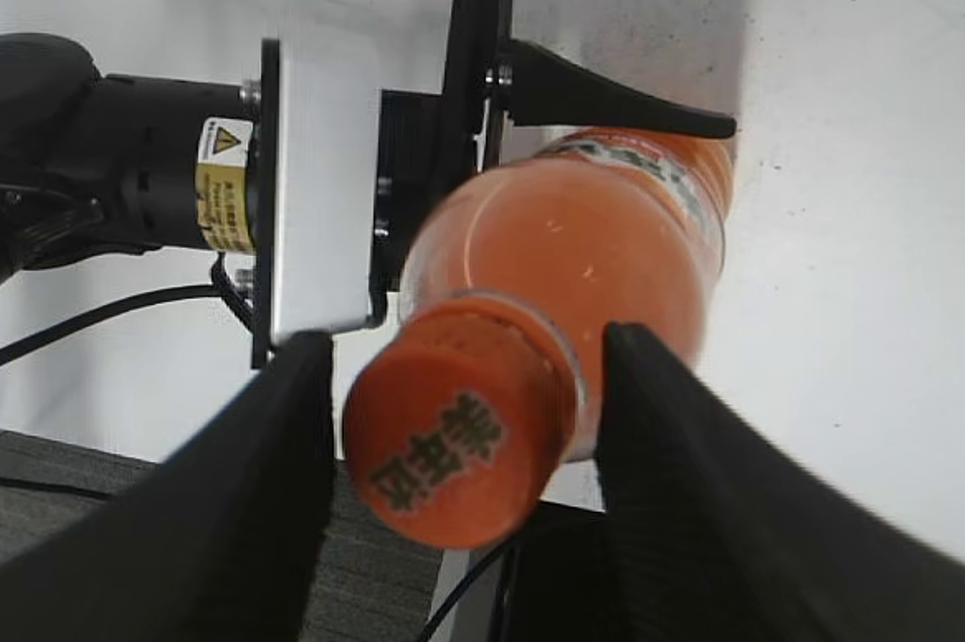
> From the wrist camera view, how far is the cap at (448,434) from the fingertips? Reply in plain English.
The cap at (448,434) sits 0.018 metres from the gripper's fingertips.
